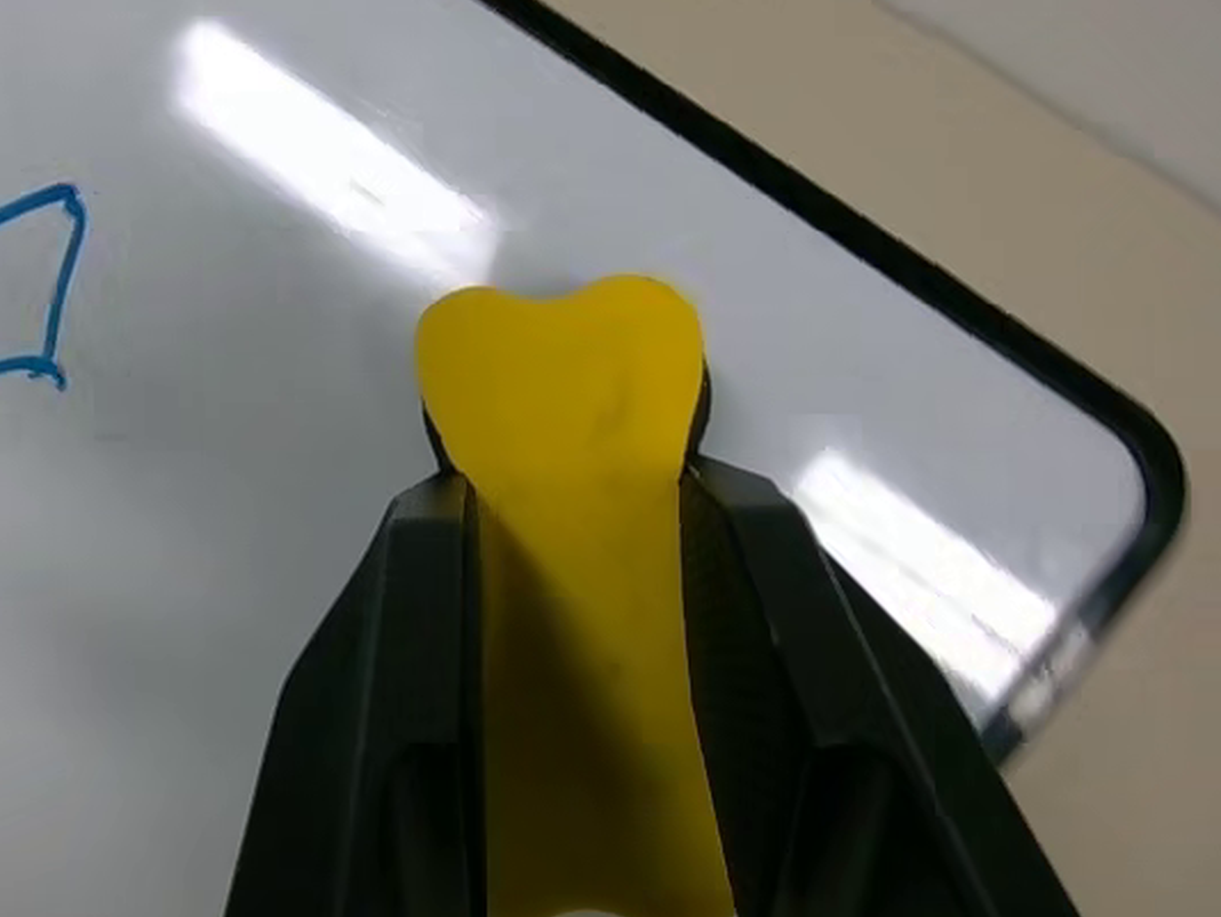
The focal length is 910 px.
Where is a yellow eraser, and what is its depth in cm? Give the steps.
Pixel: (570, 554)
Edges: (555, 297), (611, 910)
Size in pixels = sqrt((611 - 555)^2 + (910 - 297)^2) = 616 px
Actual size ≈ 6.3 cm
Distance from the camera = focal length * actual size / size in pixels = 910 * 6.3 / 616 = 9.3 cm
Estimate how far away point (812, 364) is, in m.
0.120
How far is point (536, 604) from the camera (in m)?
0.093
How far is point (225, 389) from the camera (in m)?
0.128
